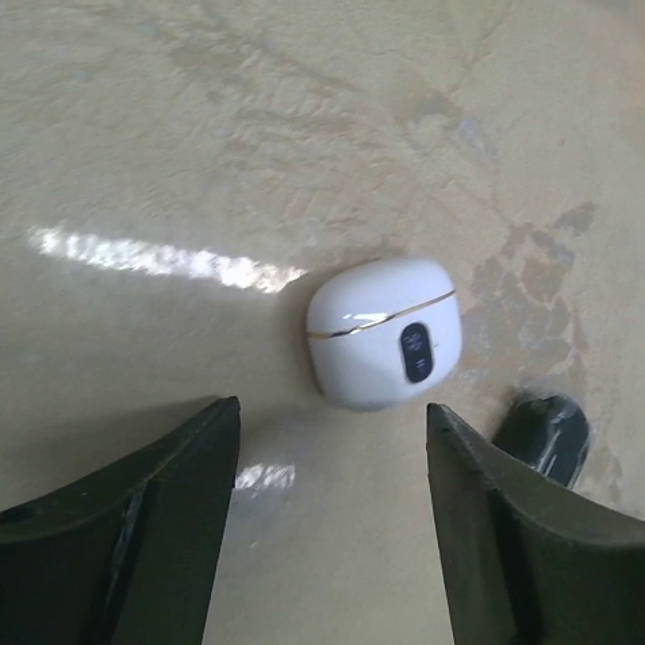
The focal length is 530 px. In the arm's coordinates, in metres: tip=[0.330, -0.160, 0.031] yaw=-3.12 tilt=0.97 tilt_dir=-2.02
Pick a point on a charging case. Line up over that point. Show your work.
Charging case: at (383, 321)
Going straight down, the gripper lands at: (297, 401)
Offset right in the image ~ 0.016 m
Offset up in the image ~ 0.025 m
Image right, in the arm's axes = (cos(yaw), sin(yaw)) = (cos(-3.12), sin(-3.12)) = (-1.000, -0.022)
Image up, in the arm's axes = (-sin(yaw), cos(yaw)) = (0.022, -1.000)
Move = offset right * image right + offset up * image up = 0.016 * (-1.000, -0.022) + 0.025 * (0.022, -1.000) = (-0.015, -0.025) m
New position = tip + move = (0.330, -0.160) + (-0.015, -0.025) = (0.315, -0.185) m
Length of the move = sqrt((-0.015)**2 + (-0.025)**2) = 0.029 m
Lined up before the move (within 0.02 m)? 0.029 >= 0.02, so no
